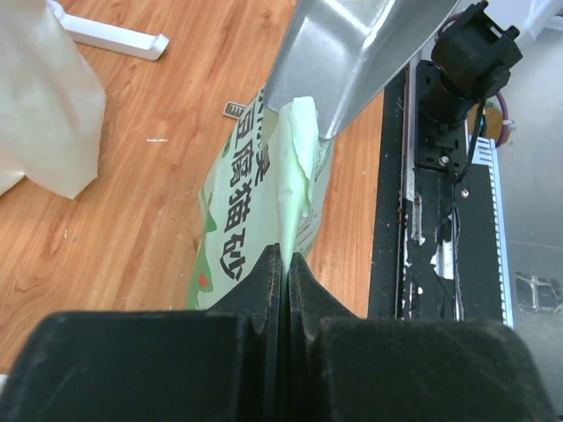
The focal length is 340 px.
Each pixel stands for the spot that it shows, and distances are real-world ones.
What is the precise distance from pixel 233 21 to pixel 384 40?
0.43m

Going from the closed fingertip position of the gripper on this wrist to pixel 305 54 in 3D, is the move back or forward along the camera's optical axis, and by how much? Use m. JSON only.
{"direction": "forward", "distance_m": 0.052}

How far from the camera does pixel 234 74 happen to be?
50.6 cm

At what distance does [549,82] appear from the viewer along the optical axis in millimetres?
555

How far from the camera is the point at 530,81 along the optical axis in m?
0.55

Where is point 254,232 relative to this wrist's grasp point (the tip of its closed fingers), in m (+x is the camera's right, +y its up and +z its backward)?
(-0.015, 0.010, -0.019)

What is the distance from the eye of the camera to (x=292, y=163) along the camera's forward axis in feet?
0.44

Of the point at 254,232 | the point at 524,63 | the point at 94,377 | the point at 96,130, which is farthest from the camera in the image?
the point at 524,63

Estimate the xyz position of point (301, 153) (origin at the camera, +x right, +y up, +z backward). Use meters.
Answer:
(0.005, 0.023, -0.132)

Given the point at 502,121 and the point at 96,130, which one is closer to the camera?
the point at 96,130

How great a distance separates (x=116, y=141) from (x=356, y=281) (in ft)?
1.15

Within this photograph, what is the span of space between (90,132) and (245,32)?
311 mm

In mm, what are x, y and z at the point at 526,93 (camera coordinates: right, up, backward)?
(381, 192, -540)

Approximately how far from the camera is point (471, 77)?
38.1cm

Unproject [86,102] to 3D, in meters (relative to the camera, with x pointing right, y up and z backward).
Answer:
(-0.214, 0.119, -0.363)

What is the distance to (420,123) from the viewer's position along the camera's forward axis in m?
0.48

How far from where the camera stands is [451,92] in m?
0.44

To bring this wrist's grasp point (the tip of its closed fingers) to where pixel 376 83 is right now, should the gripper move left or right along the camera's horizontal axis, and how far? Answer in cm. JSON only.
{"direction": "right", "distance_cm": 5.5}

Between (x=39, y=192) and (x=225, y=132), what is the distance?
0.24 metres

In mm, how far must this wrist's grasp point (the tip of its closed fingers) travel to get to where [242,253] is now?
34

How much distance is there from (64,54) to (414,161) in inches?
16.62

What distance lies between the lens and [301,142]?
0.13 m

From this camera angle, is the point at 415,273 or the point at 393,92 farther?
the point at 393,92

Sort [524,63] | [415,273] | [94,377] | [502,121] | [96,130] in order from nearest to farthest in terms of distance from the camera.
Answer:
[94,377] < [96,130] < [415,273] < [502,121] < [524,63]

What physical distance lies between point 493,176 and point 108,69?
56.3cm

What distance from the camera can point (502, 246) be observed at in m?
0.42

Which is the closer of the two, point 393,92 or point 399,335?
point 399,335
